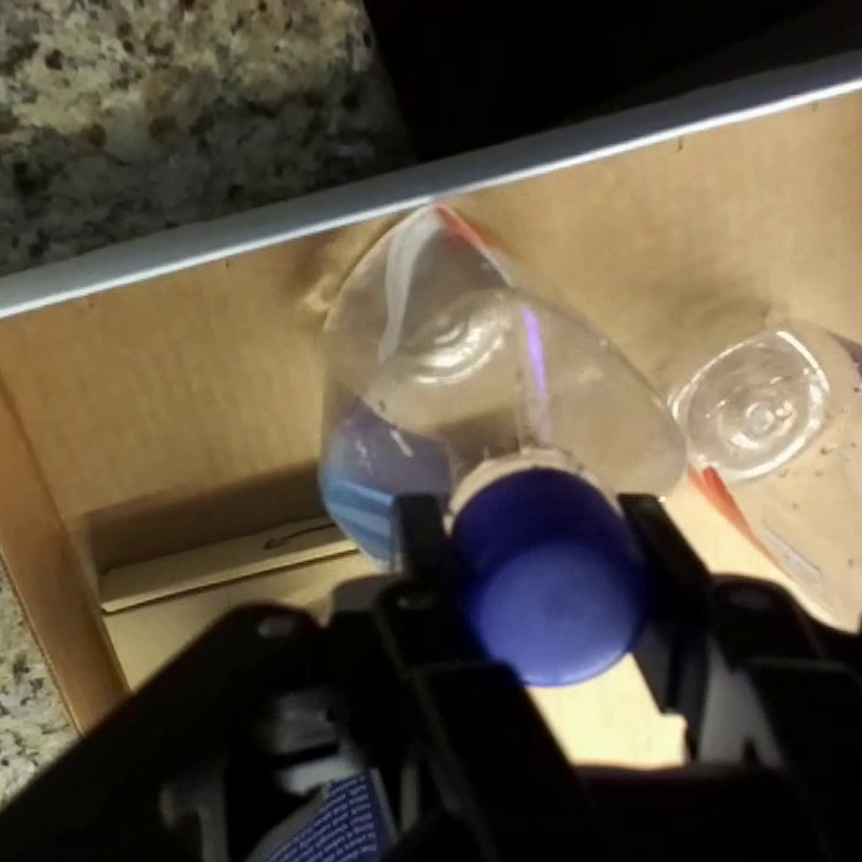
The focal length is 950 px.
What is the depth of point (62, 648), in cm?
31.4
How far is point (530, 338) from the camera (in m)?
0.190
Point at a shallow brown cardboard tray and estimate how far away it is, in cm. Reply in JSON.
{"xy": [826, 209], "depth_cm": 31.8}
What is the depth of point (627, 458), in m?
0.189
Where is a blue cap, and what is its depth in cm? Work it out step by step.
Pixel: (554, 595)
Edges: (503, 476), (595, 676)
Span in the image = sqrt((595 - 503)^2 + (676 - 476)^2) = 220 px
Physical span: about 3.4 cm
Depth = focal length * physical span / span in the image = 950 * 3.4 / 220 = 14.7 cm
